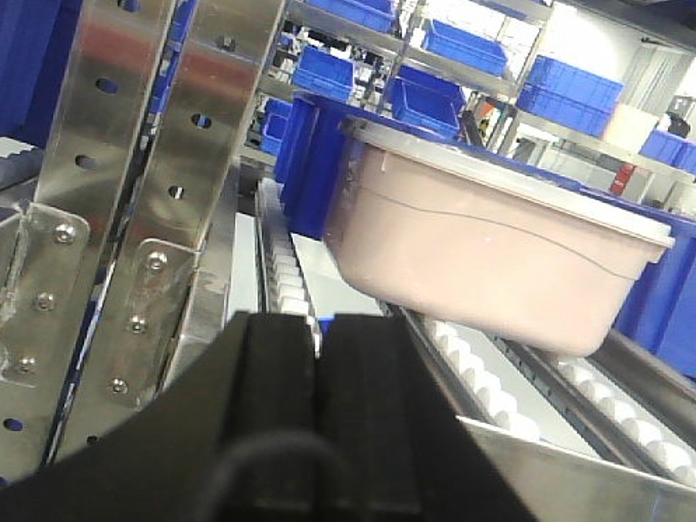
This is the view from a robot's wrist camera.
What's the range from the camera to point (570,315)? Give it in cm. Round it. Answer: ~67 centimetres.
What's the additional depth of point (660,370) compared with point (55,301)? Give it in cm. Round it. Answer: ~32 centimetres.
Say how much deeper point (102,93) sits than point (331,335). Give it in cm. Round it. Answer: ~28 centimetres.
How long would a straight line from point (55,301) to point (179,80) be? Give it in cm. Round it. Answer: ~16 centimetres.
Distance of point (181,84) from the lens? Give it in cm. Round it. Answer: ~39 centimetres.
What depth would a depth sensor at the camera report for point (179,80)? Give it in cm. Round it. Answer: ~39 centimetres.
